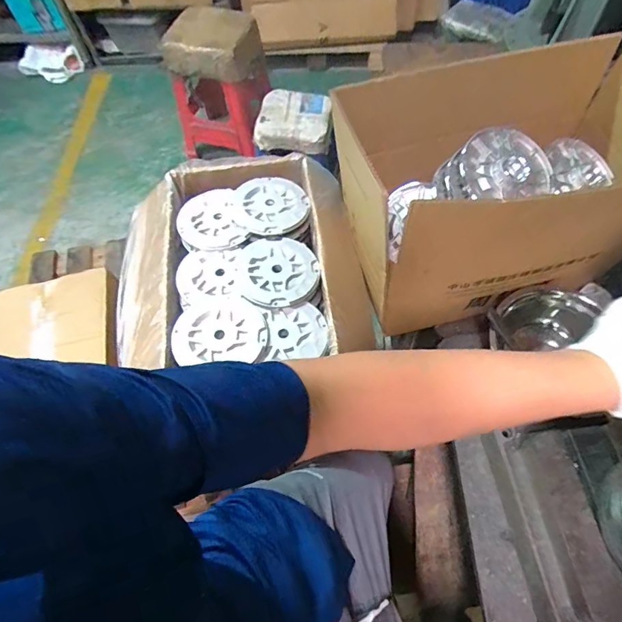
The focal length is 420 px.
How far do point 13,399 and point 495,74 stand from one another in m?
0.76

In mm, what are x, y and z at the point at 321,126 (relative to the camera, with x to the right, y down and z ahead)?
(45, -667, 1598)

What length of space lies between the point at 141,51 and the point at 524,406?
2.75 m

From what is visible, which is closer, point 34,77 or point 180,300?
point 180,300

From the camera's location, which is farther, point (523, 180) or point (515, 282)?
point (515, 282)

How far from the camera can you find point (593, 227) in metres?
0.56

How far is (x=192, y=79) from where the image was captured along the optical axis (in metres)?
1.76

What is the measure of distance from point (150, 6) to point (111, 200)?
1.00 m

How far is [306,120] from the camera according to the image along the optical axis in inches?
64.69

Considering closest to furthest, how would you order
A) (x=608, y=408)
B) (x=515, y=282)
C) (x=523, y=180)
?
(x=608, y=408)
(x=523, y=180)
(x=515, y=282)

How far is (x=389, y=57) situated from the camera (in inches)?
49.84

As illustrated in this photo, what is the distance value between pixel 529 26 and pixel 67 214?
1.72 meters

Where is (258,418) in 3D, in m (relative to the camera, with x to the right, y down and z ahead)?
(-0.038, 0.081, 0.314)

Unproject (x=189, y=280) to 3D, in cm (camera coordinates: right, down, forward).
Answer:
(-19.6, -4.7, 71.4)

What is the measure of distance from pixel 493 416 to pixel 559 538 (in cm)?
32.1

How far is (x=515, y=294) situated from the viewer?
707mm

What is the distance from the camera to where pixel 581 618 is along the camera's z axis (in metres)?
0.48

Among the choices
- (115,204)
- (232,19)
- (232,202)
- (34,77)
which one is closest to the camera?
(232,202)

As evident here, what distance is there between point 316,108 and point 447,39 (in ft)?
2.50

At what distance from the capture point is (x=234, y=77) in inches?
67.66

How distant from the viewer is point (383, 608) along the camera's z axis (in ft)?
1.76

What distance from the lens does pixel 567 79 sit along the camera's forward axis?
679 mm

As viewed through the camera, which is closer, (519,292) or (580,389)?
(580,389)
